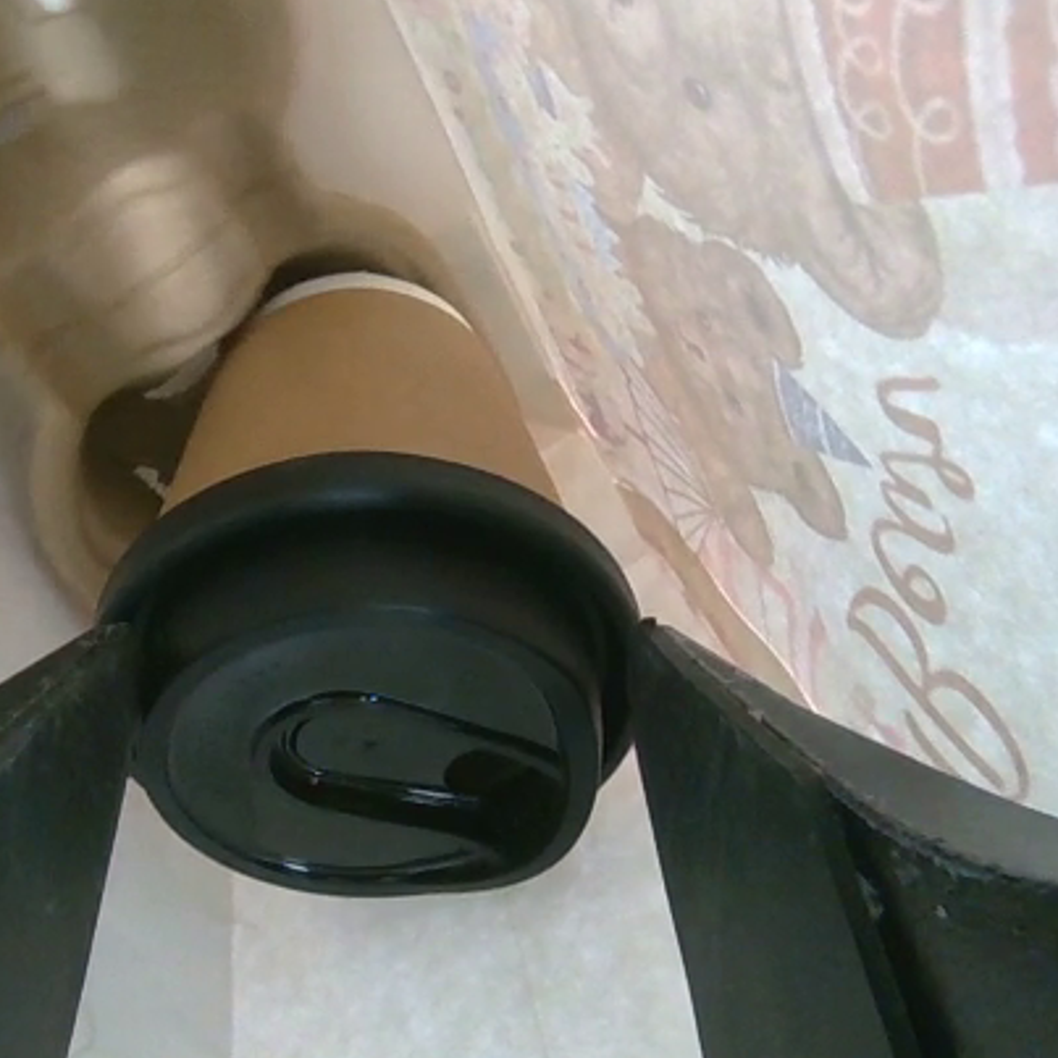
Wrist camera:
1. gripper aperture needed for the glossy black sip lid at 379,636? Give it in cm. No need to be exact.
7
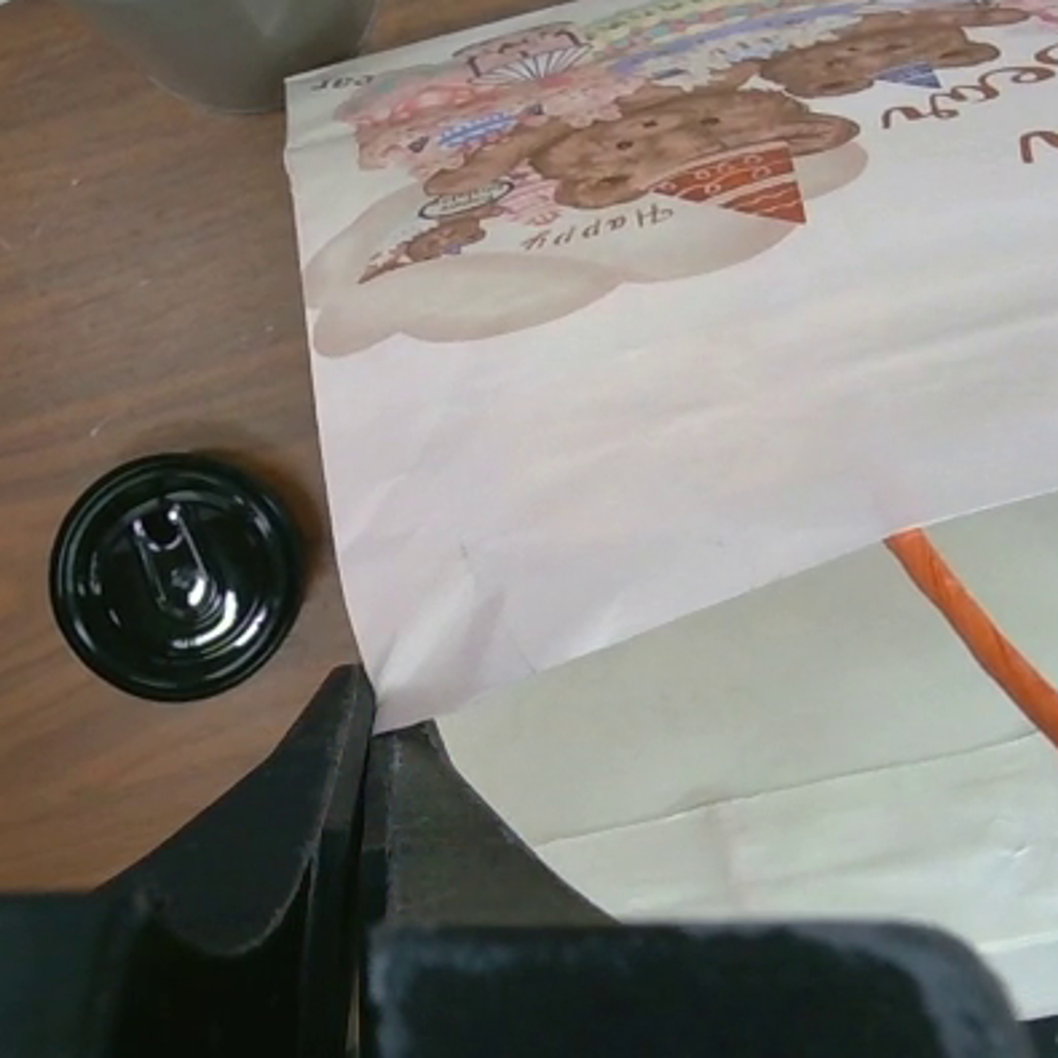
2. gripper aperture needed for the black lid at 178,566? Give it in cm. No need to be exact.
9
